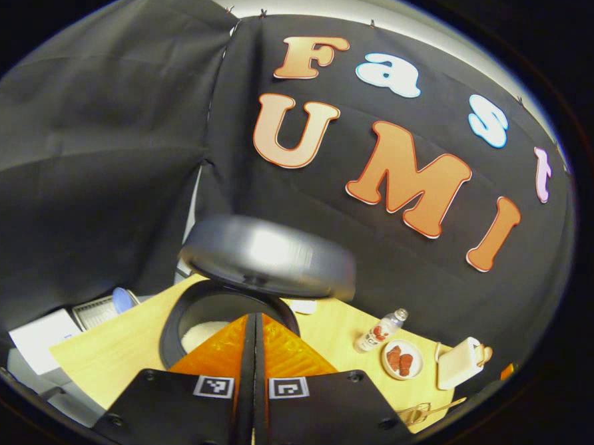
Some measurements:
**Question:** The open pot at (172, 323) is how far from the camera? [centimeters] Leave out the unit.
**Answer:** 26

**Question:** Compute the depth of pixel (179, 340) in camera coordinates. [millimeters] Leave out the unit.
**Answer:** 242

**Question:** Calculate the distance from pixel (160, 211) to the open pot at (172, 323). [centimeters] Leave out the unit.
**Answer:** 68

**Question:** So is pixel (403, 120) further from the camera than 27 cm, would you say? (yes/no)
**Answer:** Yes.

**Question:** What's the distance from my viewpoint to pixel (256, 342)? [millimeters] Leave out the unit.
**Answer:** 97

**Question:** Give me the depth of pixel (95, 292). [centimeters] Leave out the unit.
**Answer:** 61

